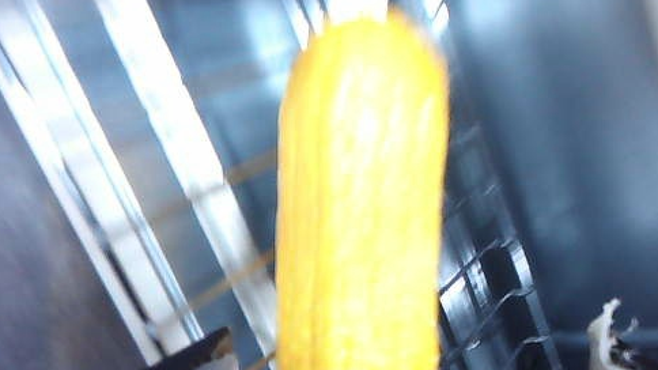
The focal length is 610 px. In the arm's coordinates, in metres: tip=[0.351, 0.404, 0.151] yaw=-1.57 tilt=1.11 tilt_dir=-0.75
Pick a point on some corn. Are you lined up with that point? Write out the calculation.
Corn: pixel (362, 271)
Where the gripper would land if lowered vertically: (301, 356)
Gap right in the picture ≈ 0.003 m
Gap up in the picture ≈ 0.020 m
Picture right, in the arm's axes = (cos(yaw), sin(yaw)) = (cos(-1.57), sin(-1.57)) = (0.001, -1.000)
Picture up, in the arm's axes = (-sin(yaw), cos(yaw)) = (1.000, 0.001)
Move = gap right × picture right + gap up × picture up = 0.003 × (0.001, -1.000) + 0.020 × (1.000, 0.001) = (0.020, -0.003) m
New position = tip + move = (0.351, 0.404) + (0.020, -0.003) = (0.371, 0.401) m
Distance to move = √(0.020² + (-0.003)²) = 0.02022 m
Lined up (within 0.02 m)? 0.02022 ≥ 0.02, so no
